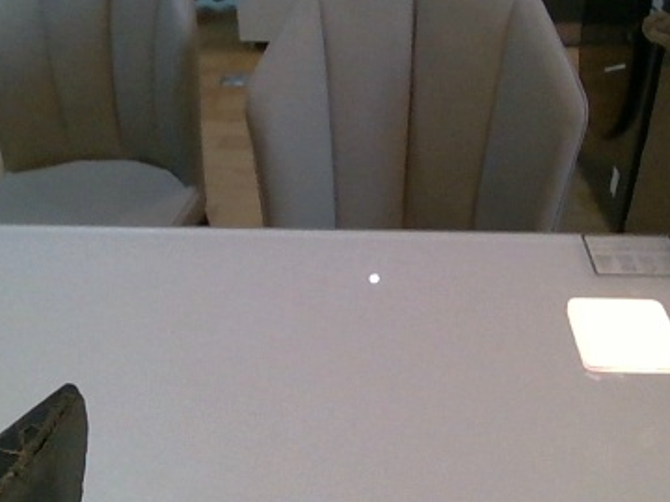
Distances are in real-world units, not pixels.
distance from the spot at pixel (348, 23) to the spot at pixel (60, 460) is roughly 96.7 centimeters
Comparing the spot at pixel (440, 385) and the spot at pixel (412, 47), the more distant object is the spot at pixel (412, 47).
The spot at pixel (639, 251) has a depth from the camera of 79.8 centimeters.
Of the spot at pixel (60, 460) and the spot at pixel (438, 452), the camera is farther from the spot at pixel (438, 452).
